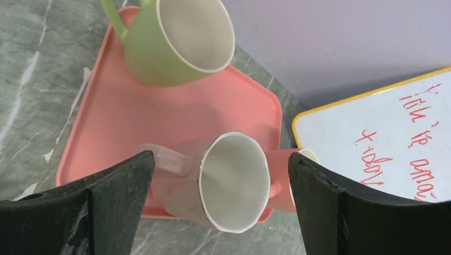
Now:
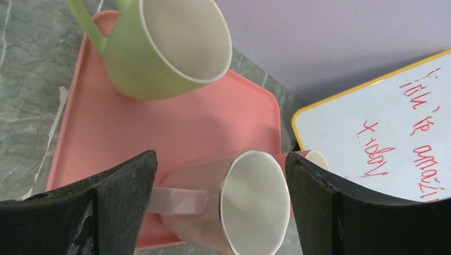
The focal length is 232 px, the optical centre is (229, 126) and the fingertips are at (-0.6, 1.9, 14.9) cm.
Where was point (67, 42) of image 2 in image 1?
[94, 30]
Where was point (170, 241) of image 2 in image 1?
[163, 214]
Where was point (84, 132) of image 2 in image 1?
[99, 111]
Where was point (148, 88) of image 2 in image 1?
[158, 74]
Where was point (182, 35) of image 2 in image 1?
[192, 31]
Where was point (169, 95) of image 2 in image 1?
[177, 82]
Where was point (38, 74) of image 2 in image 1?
[67, 54]
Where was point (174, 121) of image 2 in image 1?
[179, 108]
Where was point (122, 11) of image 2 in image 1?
[142, 7]
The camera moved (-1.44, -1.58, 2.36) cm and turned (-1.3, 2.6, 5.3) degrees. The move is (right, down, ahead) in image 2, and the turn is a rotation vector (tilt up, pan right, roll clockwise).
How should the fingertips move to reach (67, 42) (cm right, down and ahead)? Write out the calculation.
In image 1: (94, 30)
Lens distortion: small
With the camera's turn undone = (94, 30) rotated by (1.3, -2.6, -5.3) degrees = (69, 35)
Parallax in y = 35 - 42 = -7 px, too small to triangulate
Depth ≈ 19.9 cm
Right of the camera ≈ -14.2 cm
Down from the camera ≈ -7.3 cm
Offset = (right, down, depth) - fingertips = (-14.2, -7.3, 19.9) - (-0.6, 1.9, 14.9) = (-13.6, -9.2, 5.0) cm
If I closed now, would that point be between the fingertips? no
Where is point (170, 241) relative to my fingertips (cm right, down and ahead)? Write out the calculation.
In image 1: (163, 214)
Lens distortion: small
With the camera's turn undone = (163, 214) rotated by (1.3, -2.6, -5.3) degrees = (160, 215)
Parallax in y = 215 - 241 = -26 px
Pixels from centre = 215 - 126 = 89 px
Depth = (focal length × move down - pixels from centre × move ahead) / parallax = (232 × (-1.58) - 89 × 2.36) / (-26) = (-366.56 - 210.04) / (-26) = -576.6 / (-26) = 22.2 cm
Right of the camera ≈ -5.7 cm
Down from the camera ≈ 11.2 cm
Offset = (right, down, depth) - fingertips = (-5.7, 11.2, 22.2) - (-0.6, 1.9, 14.9) = (-5.1, 9.3, 7.3) cm
If I closed now, would that point be between the fingertips? no
